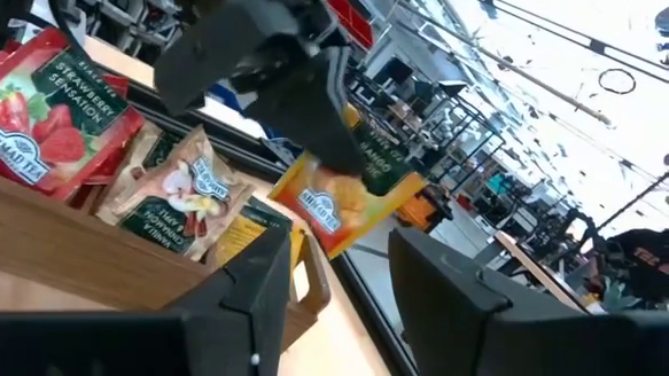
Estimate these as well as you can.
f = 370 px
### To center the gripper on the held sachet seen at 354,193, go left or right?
right

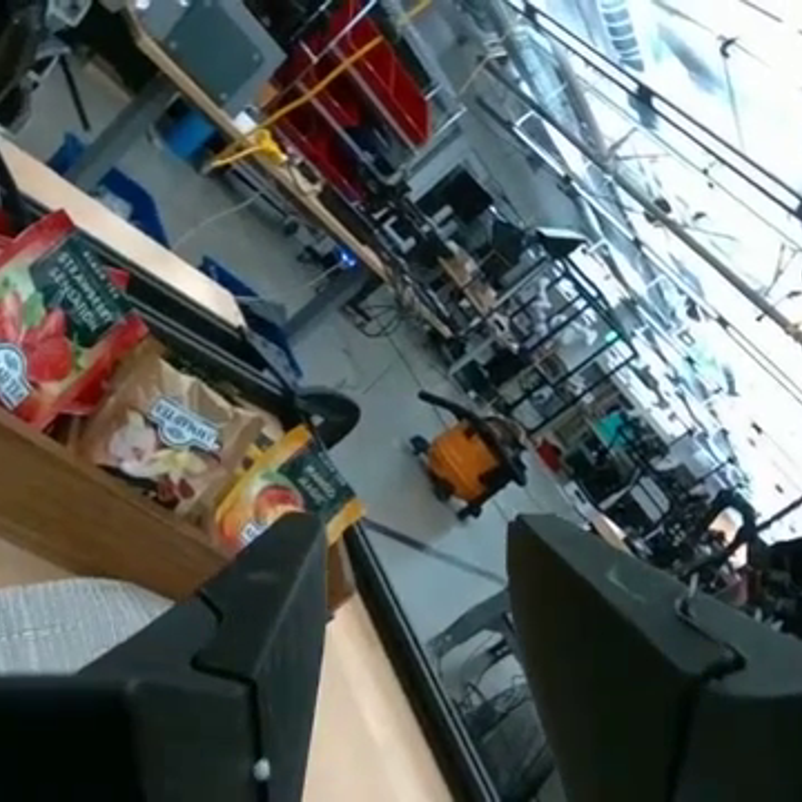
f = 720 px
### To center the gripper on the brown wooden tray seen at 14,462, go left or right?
left

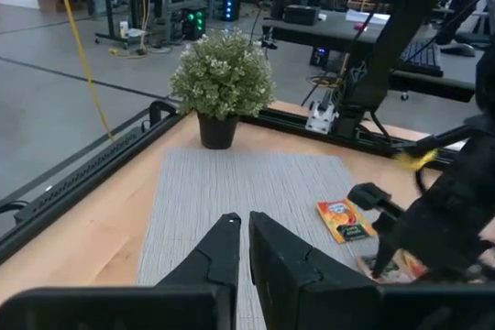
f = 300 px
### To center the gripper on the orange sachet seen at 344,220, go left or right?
right

